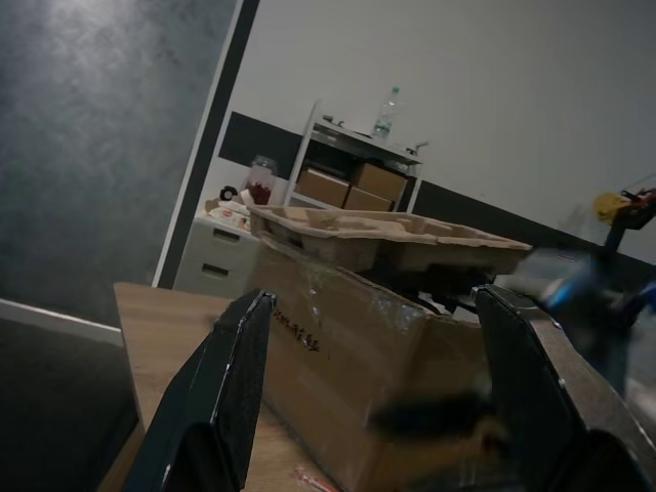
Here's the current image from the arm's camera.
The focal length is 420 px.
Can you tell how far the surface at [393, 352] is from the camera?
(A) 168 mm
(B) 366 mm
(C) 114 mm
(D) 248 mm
(B)
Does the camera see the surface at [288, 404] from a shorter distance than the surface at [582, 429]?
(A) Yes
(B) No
(B)
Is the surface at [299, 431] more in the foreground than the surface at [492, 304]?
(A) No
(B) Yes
(A)
